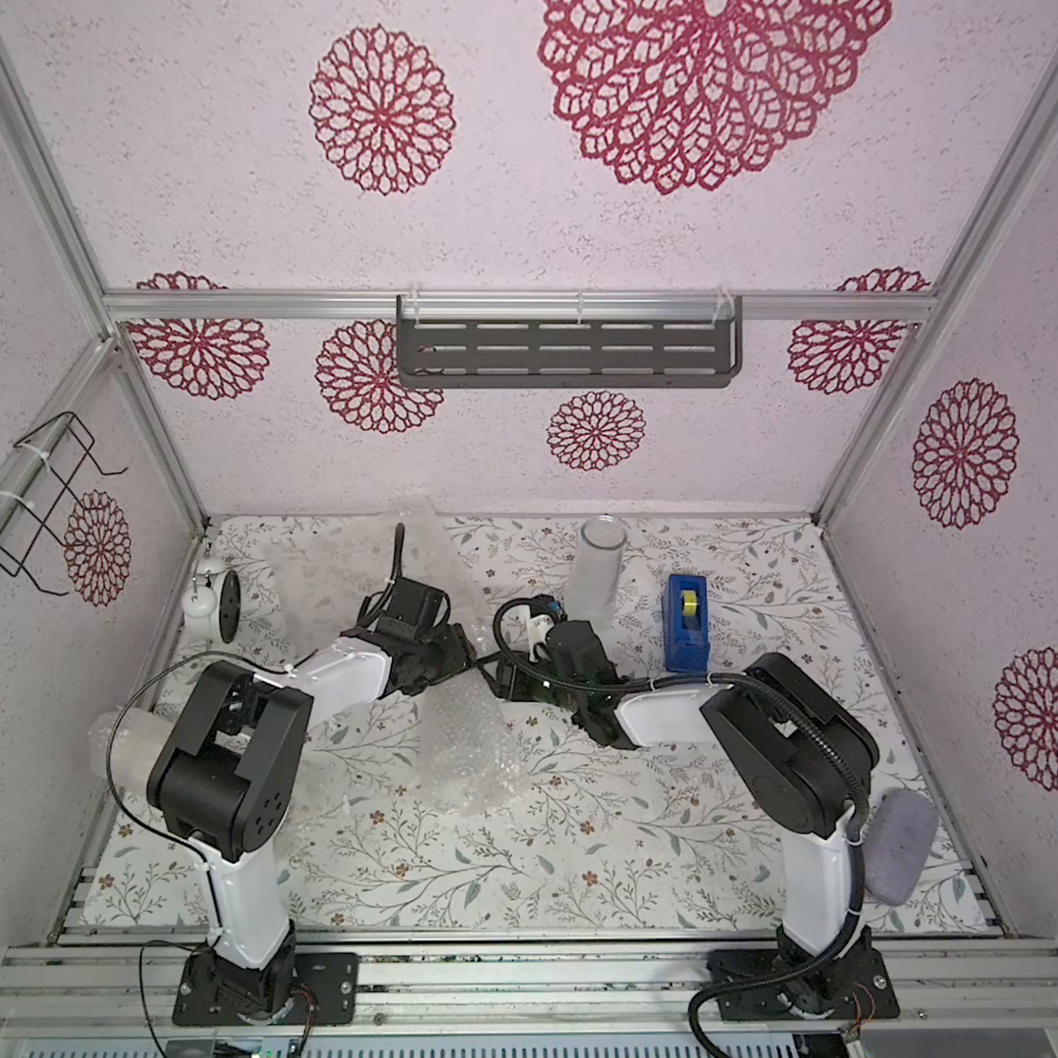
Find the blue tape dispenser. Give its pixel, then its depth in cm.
(687, 632), 101.1 cm
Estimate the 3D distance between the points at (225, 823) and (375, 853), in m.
0.406
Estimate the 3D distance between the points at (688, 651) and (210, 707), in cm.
69.9
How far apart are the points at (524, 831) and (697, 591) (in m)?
0.457
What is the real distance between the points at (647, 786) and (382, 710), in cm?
39.5
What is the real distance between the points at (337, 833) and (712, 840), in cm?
49.1
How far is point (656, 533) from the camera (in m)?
1.223
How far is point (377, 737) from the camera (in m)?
0.962
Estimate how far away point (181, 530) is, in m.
1.251
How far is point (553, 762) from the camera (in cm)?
93.5
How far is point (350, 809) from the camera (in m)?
0.893
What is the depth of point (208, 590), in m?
0.976
